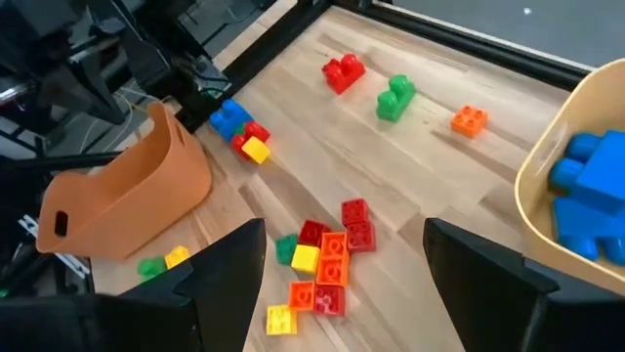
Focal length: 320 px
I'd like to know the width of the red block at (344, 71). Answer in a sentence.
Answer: It's about 6.3 centimeters across.
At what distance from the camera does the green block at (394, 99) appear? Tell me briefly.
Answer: Around 45.5 centimeters.
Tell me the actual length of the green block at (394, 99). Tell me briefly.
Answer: About 7.0 centimeters, I think.
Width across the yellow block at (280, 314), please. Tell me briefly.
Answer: roughly 3.7 centimeters
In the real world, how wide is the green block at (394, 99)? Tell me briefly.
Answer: About 4.1 centimeters, judging by the image.
